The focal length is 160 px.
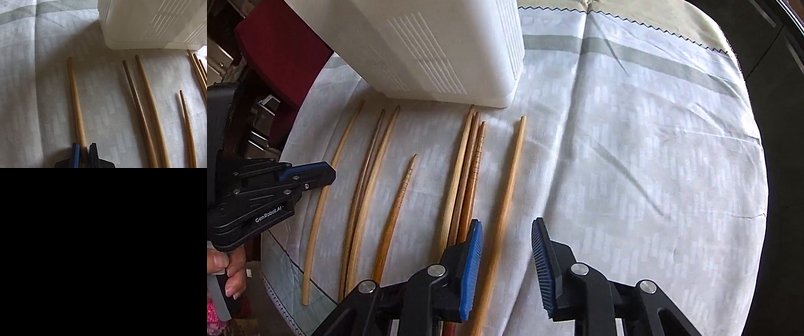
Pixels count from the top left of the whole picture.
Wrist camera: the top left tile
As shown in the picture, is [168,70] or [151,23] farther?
[168,70]

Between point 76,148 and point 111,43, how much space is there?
9.8cm

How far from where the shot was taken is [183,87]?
6.39 inches

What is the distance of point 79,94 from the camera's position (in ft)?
0.458

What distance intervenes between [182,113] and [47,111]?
129 mm

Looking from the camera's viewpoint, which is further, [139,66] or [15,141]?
[139,66]

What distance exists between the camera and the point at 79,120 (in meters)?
0.130

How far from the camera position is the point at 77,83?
0.469ft

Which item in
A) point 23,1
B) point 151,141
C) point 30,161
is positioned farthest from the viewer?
point 23,1

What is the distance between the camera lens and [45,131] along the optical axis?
0.123 meters

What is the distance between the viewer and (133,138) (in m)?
0.133

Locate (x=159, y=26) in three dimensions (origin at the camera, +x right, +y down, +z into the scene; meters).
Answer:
(0.049, -0.051, 0.130)

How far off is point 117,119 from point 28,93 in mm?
82

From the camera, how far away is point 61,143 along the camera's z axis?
122mm

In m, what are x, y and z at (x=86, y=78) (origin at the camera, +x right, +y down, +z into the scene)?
(-0.015, -0.005, 0.146)

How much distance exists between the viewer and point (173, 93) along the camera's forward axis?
0.157m

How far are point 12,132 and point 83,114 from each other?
0.063 meters
